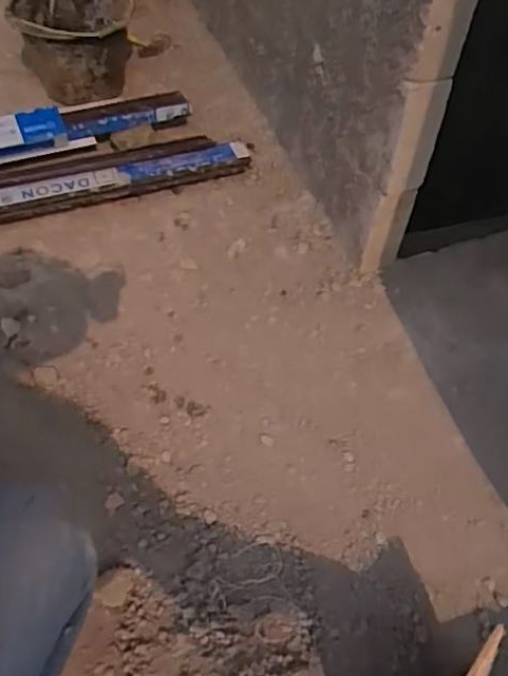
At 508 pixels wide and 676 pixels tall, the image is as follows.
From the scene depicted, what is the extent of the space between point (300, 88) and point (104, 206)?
0.49 meters

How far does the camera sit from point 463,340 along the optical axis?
1183 millimetres

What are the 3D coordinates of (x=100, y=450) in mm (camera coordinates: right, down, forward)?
(-233, 172, 963)

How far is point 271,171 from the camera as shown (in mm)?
1451

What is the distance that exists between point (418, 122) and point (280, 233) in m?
0.41

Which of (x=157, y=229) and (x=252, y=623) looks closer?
(x=252, y=623)

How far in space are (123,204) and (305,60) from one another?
49.4 cm

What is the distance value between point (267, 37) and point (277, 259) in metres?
0.52

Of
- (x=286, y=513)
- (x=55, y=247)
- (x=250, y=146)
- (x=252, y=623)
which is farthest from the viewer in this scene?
(x=250, y=146)

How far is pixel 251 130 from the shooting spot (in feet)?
4.93

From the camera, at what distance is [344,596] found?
0.85 metres

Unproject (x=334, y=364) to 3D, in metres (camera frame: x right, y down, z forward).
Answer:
(0.145, 0.047, 1.132)

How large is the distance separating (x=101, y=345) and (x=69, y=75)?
76.4 cm

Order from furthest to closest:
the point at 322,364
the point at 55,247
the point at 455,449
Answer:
1. the point at 55,247
2. the point at 322,364
3. the point at 455,449

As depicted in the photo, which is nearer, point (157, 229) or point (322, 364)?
point (322, 364)

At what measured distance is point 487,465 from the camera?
1.02 meters

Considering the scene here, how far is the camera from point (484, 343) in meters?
1.17

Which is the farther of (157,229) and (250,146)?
(250,146)

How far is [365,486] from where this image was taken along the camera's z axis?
973 millimetres

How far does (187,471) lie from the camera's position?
0.97 metres

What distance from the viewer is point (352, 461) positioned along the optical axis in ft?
3.29

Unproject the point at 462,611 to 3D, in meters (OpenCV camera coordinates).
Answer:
(0.280, 0.368, 0.852)

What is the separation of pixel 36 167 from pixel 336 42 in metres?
0.67
